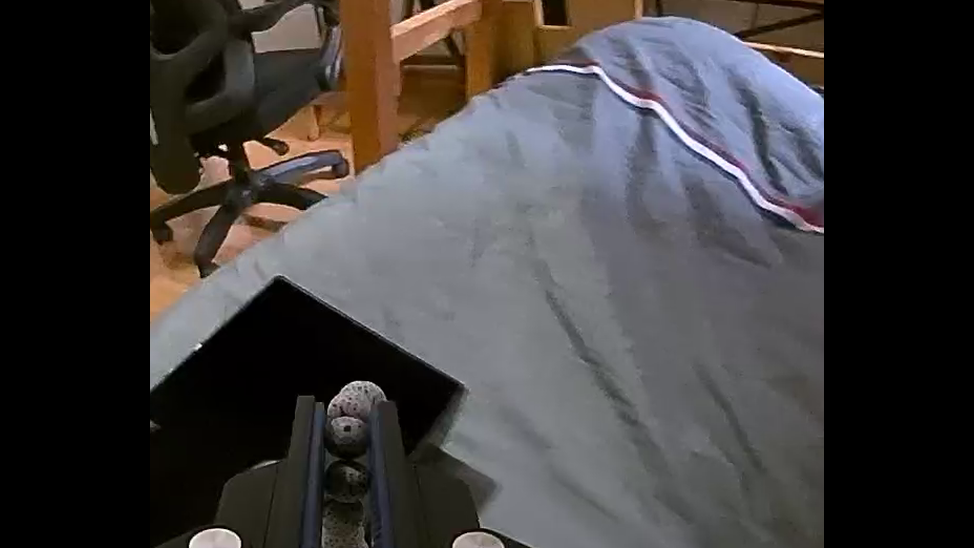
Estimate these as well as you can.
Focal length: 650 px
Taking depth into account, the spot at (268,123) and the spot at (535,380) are 121.0 centimetres apart.
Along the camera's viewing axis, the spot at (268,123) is 138.8 centimetres out.
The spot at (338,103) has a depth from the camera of 240.1 centimetres.
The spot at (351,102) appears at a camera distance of 69.7 centimetres.
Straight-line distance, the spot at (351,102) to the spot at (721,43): 40.2 centimetres.
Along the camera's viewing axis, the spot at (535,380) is 37.3 centimetres out.
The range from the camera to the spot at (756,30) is 176.5 centimetres.
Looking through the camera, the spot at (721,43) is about 56.7 centimetres away.
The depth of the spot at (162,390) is 27.3 centimetres.
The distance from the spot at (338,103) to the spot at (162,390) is 228.3 centimetres.
